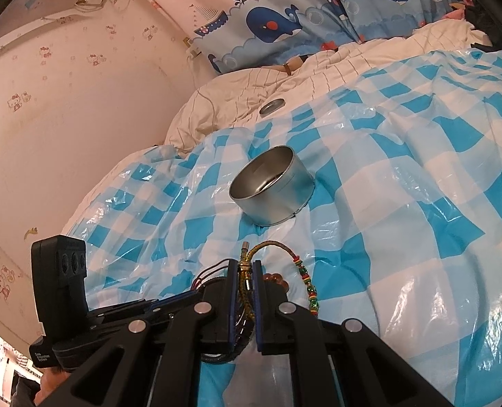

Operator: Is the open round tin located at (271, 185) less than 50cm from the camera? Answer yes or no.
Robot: Yes
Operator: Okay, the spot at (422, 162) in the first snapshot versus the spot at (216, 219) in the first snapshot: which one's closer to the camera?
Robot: The spot at (422, 162) in the first snapshot
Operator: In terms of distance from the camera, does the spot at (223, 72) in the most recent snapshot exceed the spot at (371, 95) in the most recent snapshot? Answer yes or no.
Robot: Yes
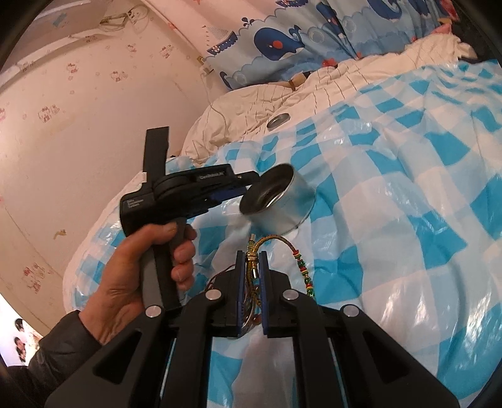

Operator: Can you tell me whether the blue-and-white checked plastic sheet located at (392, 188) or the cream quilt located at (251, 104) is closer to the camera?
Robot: The blue-and-white checked plastic sheet
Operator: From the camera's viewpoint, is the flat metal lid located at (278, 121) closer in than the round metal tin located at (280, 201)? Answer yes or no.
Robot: No
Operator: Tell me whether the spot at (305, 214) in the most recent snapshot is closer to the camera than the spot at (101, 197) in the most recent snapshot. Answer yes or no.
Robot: Yes
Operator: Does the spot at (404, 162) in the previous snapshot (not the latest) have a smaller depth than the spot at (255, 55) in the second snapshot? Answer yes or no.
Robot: Yes
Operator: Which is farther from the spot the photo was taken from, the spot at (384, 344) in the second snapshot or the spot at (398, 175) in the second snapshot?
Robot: The spot at (398, 175) in the second snapshot
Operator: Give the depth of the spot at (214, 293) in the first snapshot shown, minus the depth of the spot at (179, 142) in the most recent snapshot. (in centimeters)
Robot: -93.5cm
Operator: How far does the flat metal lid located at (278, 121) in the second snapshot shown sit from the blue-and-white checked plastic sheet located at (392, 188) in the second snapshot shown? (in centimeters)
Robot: 62.1cm
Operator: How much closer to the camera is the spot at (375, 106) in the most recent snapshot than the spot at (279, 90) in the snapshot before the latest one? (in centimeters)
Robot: 45.3cm
